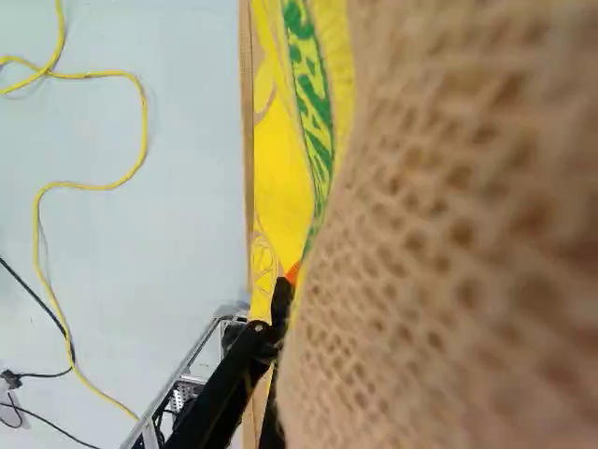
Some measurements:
Prompt: What's the camera depth reading for the surface at [54, 367]? Use cm. Leave out the unit.
Response: 103.5

Prompt: How far would I have to move to get from the surface at [200, 254] to the surface at [223, 262] in a straight line? Use cm. Leave out the unit.
Response: 8.6

Prompt: Does the camera see the surface at [146, 355] at a greater distance than the surface at [223, 262]?
Response: Yes

Prompt: What's the distance from my viewpoint to the surface at [196, 221]? Use cm. Leave out the unit.
Response: 74.1

Prompt: depth from camera for the surface at [110, 217]
Use cm. Leave out the unit.
Response: 77.0

